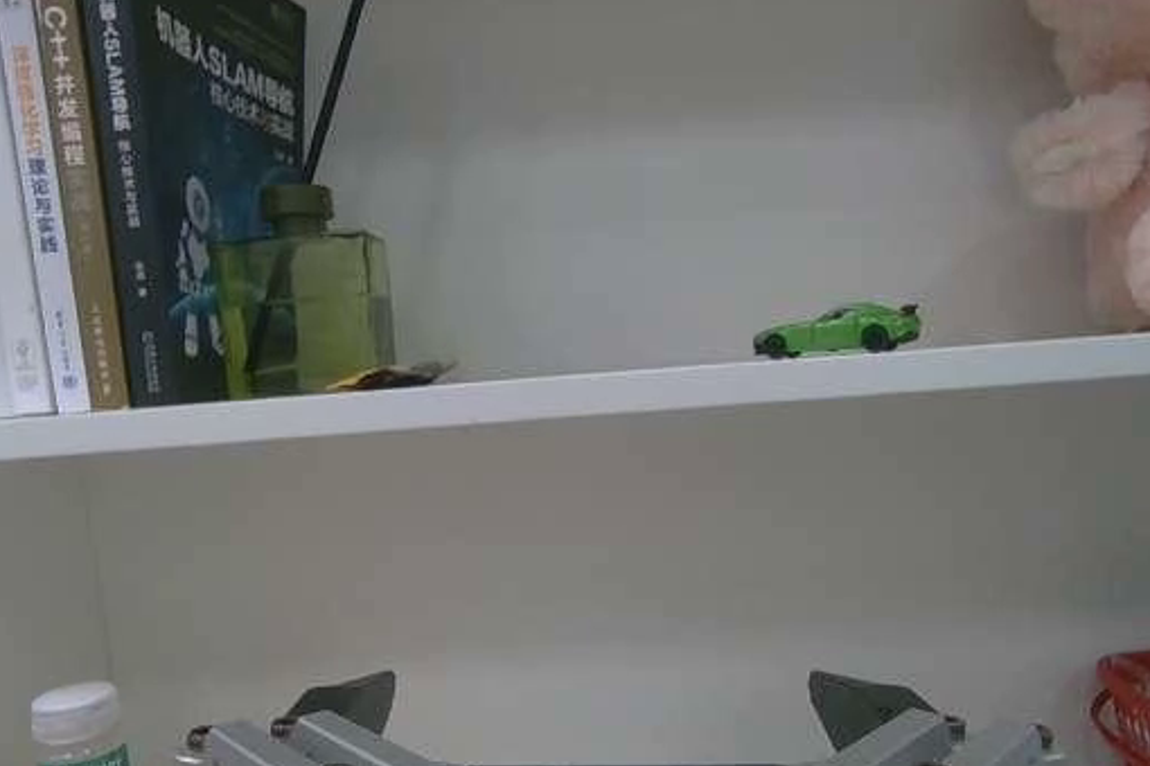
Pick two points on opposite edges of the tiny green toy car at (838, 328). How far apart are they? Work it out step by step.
Real span ≈ 7.8 cm
Endpoints: (759, 334), (921, 323)
Apparent span = √((921 − 759)² + (334 − 323)²) = 162 px
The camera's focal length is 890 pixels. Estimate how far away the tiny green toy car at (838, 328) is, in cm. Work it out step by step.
Depth = focal length × real span ÷ apparent span = 890 × 7.8 ÷ 162 = 42.9 cm
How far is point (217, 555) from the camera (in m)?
0.649
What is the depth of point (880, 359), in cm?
38.6
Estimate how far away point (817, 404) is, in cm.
62.9
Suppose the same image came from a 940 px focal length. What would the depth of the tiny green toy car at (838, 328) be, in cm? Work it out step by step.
Depth = focal length × real span ÷ apparent span = 940 × 7.8 ÷ 162 = 45.3 cm
